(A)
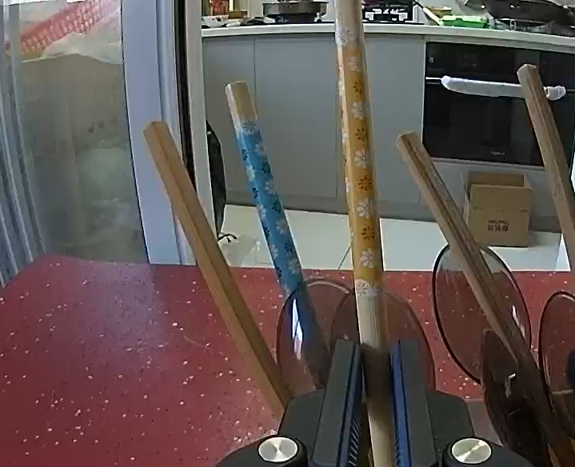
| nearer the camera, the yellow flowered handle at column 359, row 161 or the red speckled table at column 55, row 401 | yellow flowered handle |
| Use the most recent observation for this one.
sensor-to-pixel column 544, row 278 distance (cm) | 45.9 |
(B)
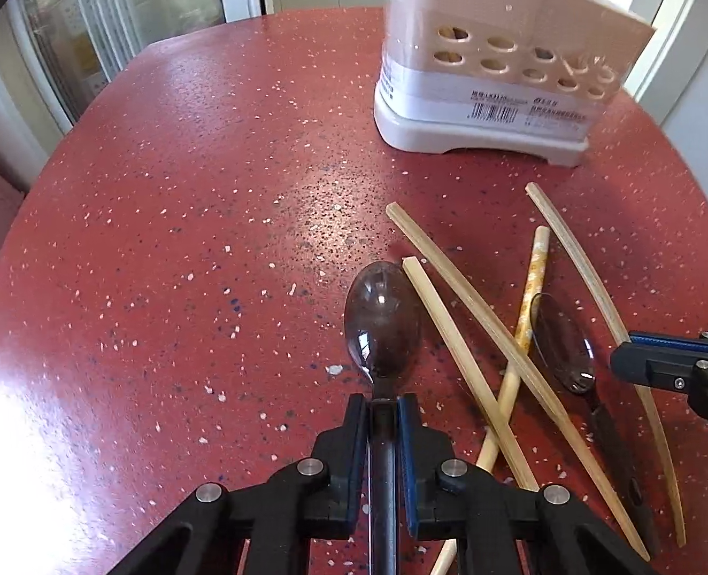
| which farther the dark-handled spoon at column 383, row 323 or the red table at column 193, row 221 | red table |
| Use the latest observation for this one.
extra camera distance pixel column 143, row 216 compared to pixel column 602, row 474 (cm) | 8.0 |
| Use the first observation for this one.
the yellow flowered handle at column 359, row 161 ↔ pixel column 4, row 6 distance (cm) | 67.1 |
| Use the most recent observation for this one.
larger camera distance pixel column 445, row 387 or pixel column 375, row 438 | pixel column 445, row 387 |
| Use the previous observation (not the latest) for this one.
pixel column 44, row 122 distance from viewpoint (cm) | 66.1 |
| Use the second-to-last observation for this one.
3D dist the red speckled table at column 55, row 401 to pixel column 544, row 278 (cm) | 47.1 |
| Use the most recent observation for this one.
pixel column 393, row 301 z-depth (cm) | 13.5 |
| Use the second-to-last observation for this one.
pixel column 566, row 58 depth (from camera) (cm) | 151.7 |
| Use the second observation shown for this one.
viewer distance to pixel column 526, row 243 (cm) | 16.6 |
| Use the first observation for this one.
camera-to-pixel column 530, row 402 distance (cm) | 14.0 |
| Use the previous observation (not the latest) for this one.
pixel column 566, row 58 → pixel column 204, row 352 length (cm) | 172.0 |
